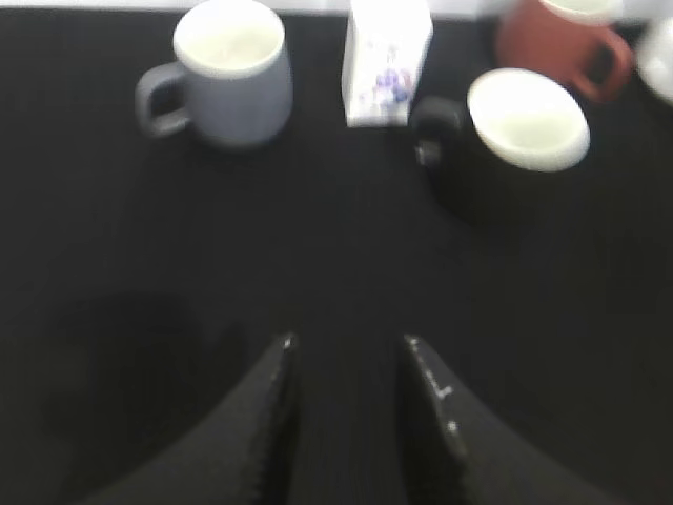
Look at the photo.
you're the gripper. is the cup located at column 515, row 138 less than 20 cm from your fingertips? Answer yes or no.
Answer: No.
